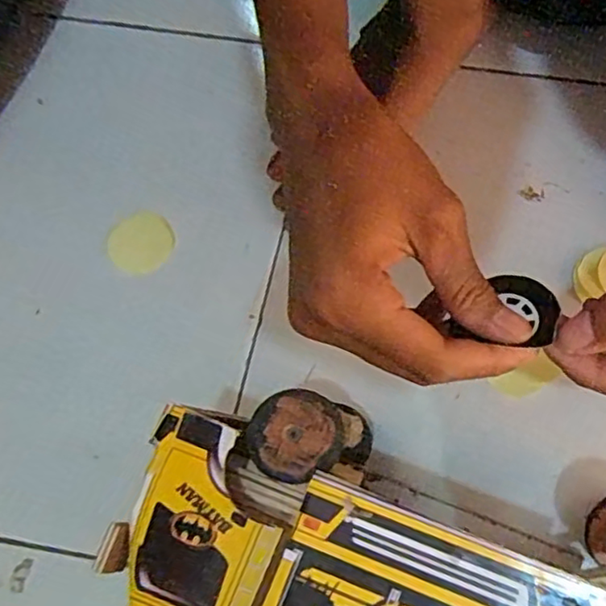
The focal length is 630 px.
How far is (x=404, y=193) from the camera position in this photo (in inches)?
9.70

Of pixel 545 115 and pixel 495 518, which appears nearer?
pixel 495 518

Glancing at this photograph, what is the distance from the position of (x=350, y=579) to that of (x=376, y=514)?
30mm

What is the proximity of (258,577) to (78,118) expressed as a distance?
421 mm

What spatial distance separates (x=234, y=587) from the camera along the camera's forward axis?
31.0 cm

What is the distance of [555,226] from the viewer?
43.8 centimetres

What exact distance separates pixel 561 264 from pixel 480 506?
0.593 ft

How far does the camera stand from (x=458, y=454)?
40.8 cm

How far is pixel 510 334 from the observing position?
245 millimetres

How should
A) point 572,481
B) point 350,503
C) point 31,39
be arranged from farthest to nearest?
point 31,39 > point 572,481 > point 350,503

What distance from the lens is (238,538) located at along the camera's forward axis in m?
0.316

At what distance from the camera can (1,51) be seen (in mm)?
568

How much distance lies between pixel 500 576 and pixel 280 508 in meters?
0.126

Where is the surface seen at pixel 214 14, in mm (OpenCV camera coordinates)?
(-63, -243, 590)

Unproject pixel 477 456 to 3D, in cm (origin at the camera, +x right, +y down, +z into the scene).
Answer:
(11.9, 10.3, 40.5)

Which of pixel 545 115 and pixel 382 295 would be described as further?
pixel 545 115

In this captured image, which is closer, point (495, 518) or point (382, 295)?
point (382, 295)

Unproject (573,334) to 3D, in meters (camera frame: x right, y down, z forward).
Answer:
(0.110, 0.013, 0.237)

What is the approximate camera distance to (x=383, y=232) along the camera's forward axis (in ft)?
0.793

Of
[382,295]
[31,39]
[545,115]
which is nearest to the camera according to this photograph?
[382,295]

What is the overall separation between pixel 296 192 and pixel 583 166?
288mm

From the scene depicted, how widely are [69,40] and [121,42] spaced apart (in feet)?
0.131

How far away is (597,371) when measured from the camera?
236 mm
